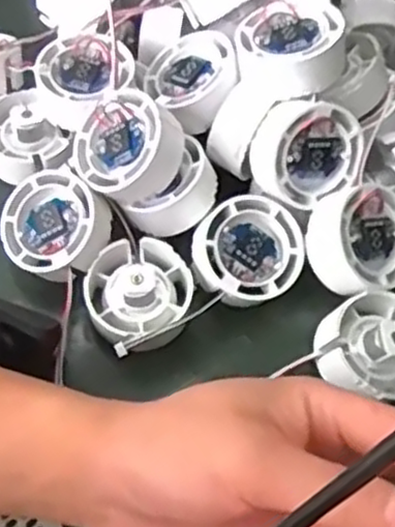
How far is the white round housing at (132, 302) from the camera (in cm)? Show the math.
Endpoints: (143, 237), (143, 352)
True span ~ 5.9 cm
Span in the image = 352 - 237 = 115 px
Focal length ~ 730 px
Depth = focal length * true span / span in the image = 730 * 5.9 / 115 = 37.5 cm
